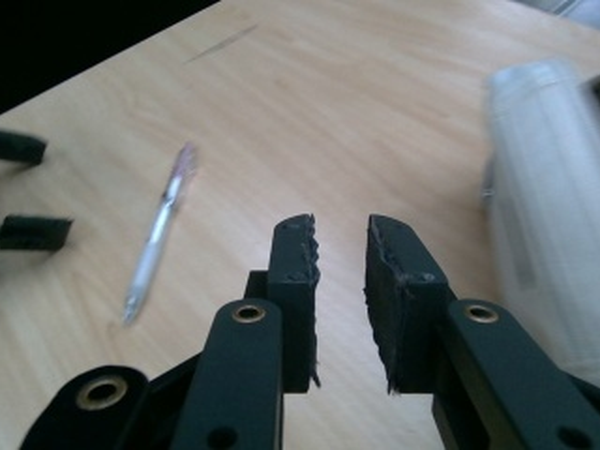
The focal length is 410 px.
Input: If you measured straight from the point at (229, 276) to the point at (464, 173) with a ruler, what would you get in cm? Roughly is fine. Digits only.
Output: 18
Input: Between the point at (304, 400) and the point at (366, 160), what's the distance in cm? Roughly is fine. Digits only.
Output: 17
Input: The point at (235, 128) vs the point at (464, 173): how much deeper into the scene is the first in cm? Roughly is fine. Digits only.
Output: 5
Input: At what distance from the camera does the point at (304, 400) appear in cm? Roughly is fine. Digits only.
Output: 21
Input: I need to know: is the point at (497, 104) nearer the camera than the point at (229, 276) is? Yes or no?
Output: yes
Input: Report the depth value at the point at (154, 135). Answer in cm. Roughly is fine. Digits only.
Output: 34
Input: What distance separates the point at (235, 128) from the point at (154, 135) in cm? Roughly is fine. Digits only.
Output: 7
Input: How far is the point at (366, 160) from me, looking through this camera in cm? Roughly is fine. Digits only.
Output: 30
